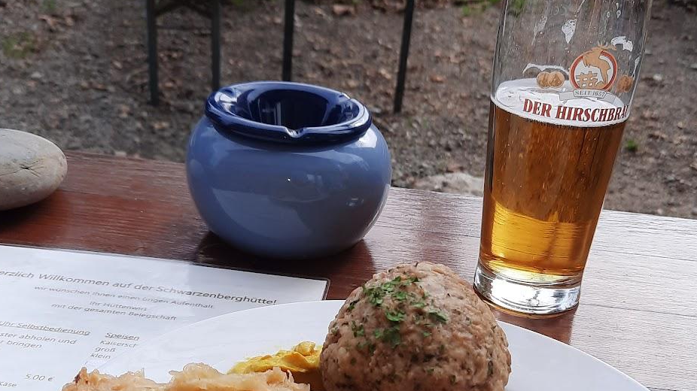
distance from camera to the beer glass at 558,109 - 60.2 cm.
the blue ceramic ashtray at 287,168 width (real) - 10.6 cm.
